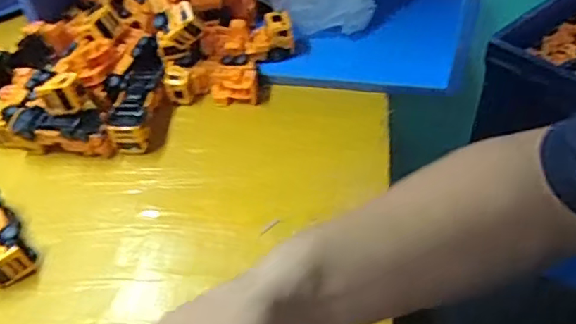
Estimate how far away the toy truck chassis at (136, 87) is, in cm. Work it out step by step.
Edge pixels: (144, 36), (140, 154)
Actual size ≈ 13.0 cm
Size in pixels = √((144 − 140)² + (154 − 36)²) = 118 px
Focal length ≈ 550 px
Depth = focal length × actual size / size in pixels = 550 × 13.0 / 118 = 60.6 cm
